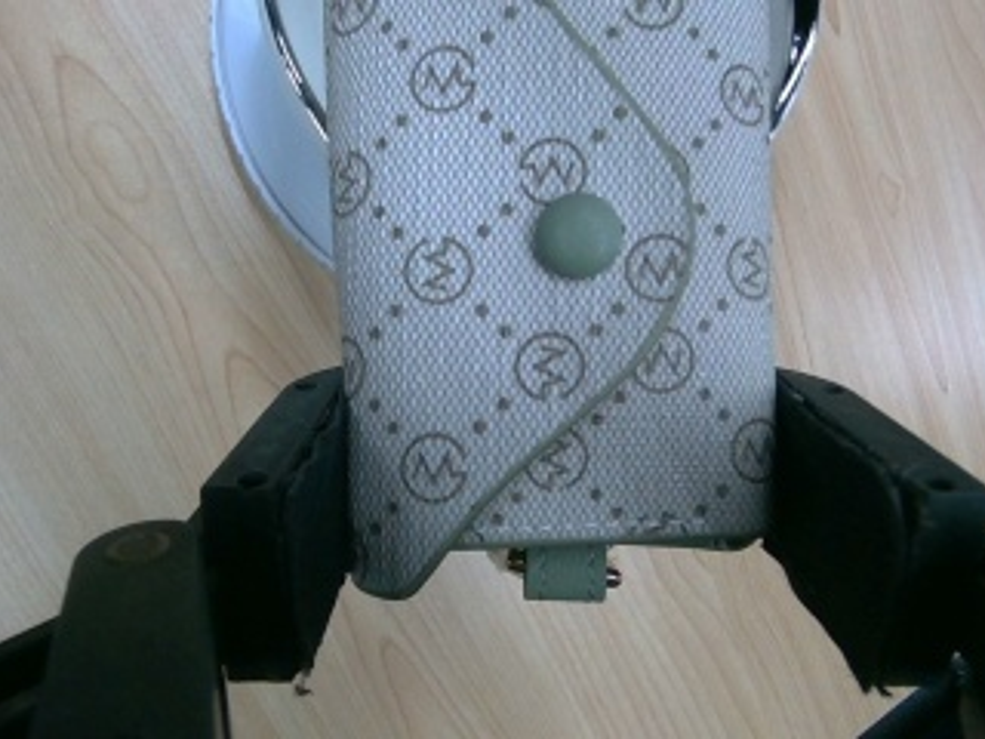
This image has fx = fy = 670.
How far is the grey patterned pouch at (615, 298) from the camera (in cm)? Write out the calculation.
Actual size ≈ 5.3 cm
Endpoints: (343, 298), (767, 298)
Apparent size = 767 - 343 = 424 px
Depth = focal length × actual size / apparent size = 670 × 5.3 / 424 = 8.4 cm
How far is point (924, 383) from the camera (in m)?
0.319
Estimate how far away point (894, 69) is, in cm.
29.4
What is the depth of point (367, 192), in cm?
8.0
